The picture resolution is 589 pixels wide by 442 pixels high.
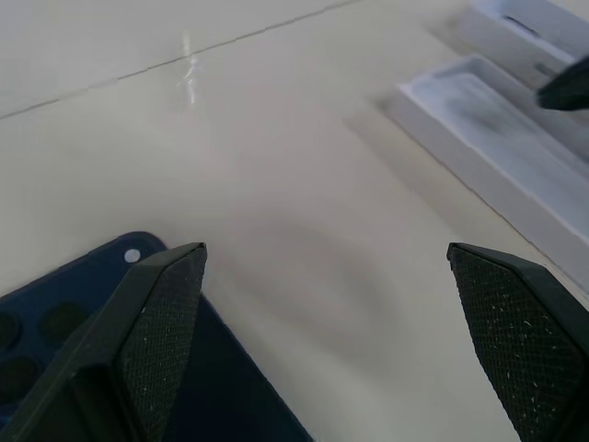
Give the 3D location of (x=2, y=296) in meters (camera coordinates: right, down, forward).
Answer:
(-0.104, 0.027, 0.127)

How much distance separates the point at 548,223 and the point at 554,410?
0.15 metres

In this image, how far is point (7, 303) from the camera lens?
0.412ft

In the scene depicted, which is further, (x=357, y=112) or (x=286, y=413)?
(x=357, y=112)

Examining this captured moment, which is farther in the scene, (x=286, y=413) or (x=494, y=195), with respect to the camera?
(x=494, y=195)

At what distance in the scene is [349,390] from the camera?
0.13 m

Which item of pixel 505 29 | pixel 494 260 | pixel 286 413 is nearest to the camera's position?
pixel 494 260

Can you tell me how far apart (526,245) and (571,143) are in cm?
9.1

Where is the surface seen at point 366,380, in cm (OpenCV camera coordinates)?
(2.7, 5.9, 13.4)

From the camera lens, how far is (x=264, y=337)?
139 mm

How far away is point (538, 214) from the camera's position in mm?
186

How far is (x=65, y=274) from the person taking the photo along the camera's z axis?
13.4 cm

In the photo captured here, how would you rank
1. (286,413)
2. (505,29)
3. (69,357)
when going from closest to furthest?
(69,357) < (286,413) < (505,29)

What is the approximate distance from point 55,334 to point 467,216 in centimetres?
19.5

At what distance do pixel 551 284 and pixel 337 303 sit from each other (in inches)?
3.56

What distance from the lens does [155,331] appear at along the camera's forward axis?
6.8 centimetres

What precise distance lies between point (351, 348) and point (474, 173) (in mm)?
126

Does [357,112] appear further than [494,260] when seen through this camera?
Yes

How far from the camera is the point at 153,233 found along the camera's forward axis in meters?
0.16

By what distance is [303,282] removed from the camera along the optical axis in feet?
0.51

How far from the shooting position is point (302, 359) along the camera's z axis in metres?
0.14

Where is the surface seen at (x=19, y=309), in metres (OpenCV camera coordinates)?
(-0.096, 0.031, 0.125)

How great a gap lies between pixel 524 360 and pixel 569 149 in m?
0.22
